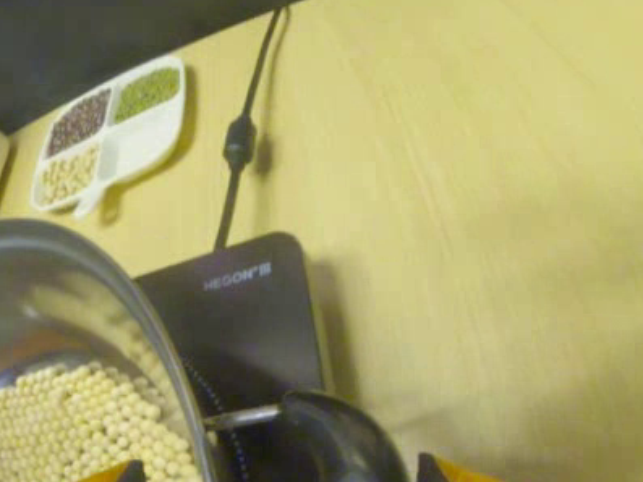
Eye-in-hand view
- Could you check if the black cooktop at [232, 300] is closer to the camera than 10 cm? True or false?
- False
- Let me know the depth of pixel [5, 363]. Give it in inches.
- 9.1 in or so.
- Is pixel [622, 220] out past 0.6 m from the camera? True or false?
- False
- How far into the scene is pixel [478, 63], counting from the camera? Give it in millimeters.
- Approximately 330 mm.
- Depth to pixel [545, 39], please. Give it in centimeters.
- It's 32.3 cm away.
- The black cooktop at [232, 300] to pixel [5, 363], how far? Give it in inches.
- Best guess: 5.4 in.
